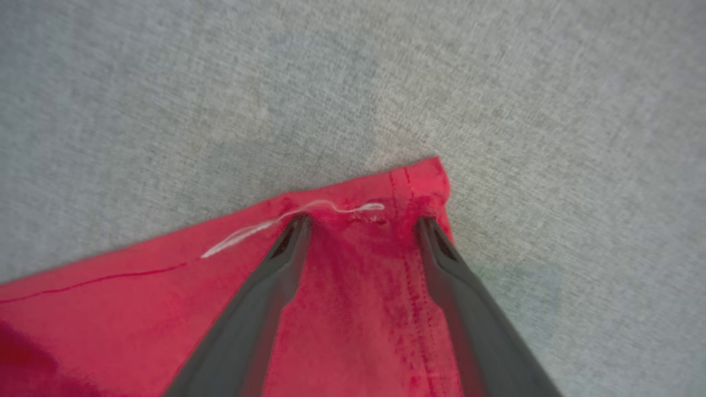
Operator: What distance is the point at <51, 199> from the camera at? (in mm)
Robot: 96
Operator: The point at <341, 84> — depth? (in mm)
Robot: 86
Operator: How far from the camera would you say the point at <176, 288> is? (in mm)
Robot: 106
Operator: Camera distance of the point at <377, 86>? (in mm)
Robot: 86
Operator: Distance of the point at <370, 247> from the lens? (in mm)
Robot: 103
Operator: Estimate, in the real 3D scene, the distance from the point at <176, 288> to the point at <341, 84>. (in mm)
Robot: 99
